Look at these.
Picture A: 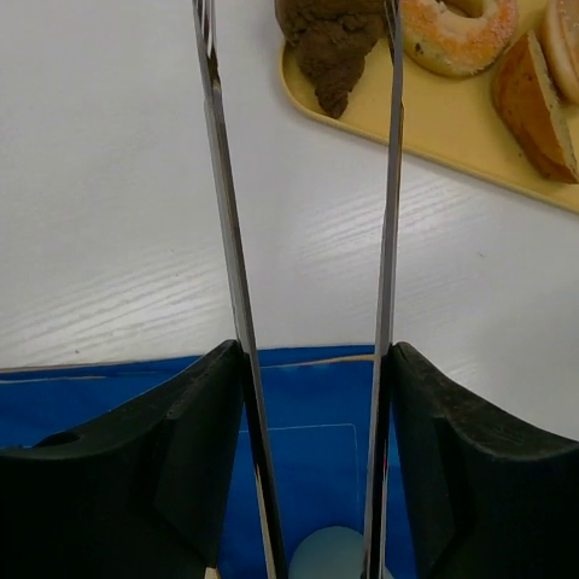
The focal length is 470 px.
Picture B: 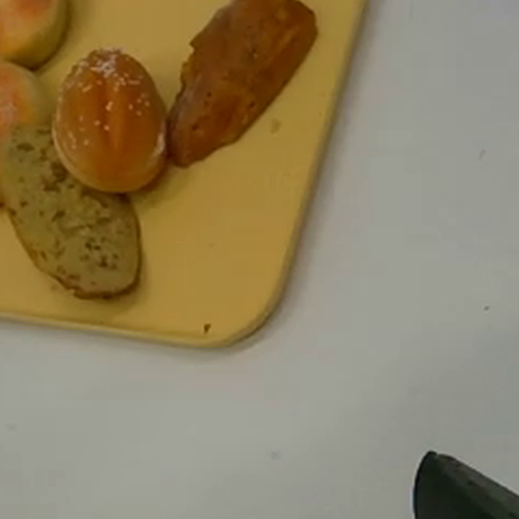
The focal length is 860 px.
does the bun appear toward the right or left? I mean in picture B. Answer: left
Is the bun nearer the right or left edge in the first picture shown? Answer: right
